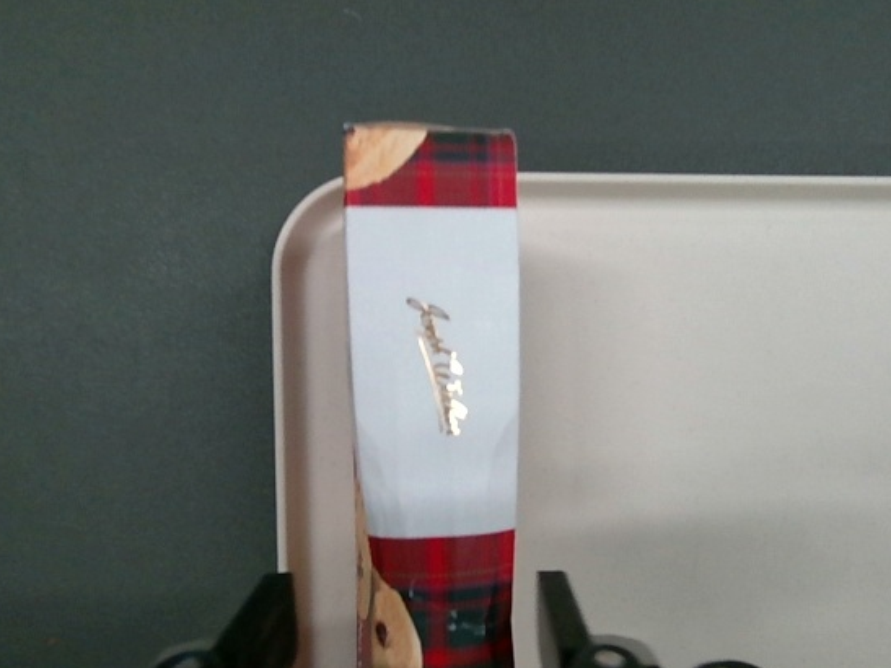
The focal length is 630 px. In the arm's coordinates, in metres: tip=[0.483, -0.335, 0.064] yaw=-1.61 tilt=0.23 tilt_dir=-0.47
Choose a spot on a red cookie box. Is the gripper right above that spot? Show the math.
Red cookie box: pixel (432, 476)
Going straight down, the gripper lands at: (408, 588)
Error right in the image ~ 0.005 m
Error up in the image ~ 0.031 m
Image right, in the arm's axes = (cos(yaw), sin(yaw)) = (cos(-1.61), sin(-1.61)) = (-0.039, -0.999)
Image up, in the arm's axes = (-sin(yaw), cos(yaw)) = (0.999, -0.039)
Move = error right * image right + error up * image up = 0.005 * (-0.039, -0.999) + 0.031 * (0.999, -0.039) = (0.031, -0.006) m
Target = tip + move = (0.483, -0.335) + (0.031, -0.006) = (0.514, -0.341) m
Length of the move = sqrt(0.031**2 + (-0.006)**2) = 0.032 m
Lined up (within 0.02 m)? 0.032 >= 0.02, so no
